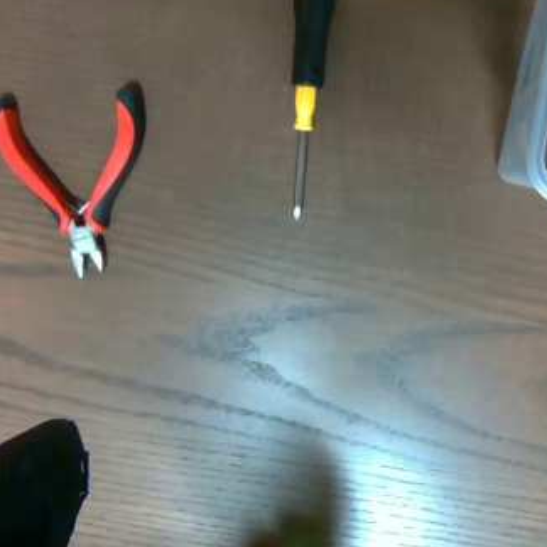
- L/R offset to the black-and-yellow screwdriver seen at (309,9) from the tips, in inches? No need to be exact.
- My estimate is 1 inch left.
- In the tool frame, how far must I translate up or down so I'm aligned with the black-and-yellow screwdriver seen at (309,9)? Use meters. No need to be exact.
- It's 0.06 meters up.
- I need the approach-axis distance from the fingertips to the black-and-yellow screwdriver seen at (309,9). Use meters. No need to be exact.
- About 0.26 meters.
